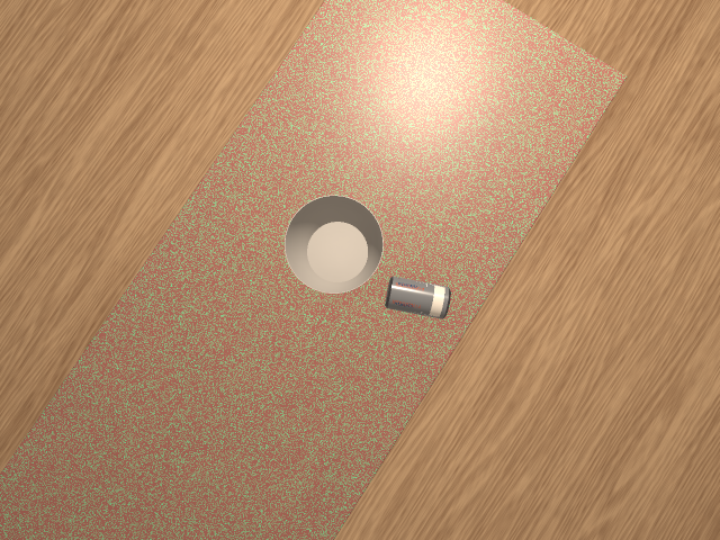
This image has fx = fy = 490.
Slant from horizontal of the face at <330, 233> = 0 deg
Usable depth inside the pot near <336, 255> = 133 mm
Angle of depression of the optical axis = 86 deg
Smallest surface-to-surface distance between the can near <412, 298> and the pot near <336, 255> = 40 mm
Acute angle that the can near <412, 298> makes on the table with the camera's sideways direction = 11 deg
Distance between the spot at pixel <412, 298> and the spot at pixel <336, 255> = 186 mm
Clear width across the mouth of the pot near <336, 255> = 178 mm
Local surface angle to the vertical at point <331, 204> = 7 deg
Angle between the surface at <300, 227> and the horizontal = 79 deg
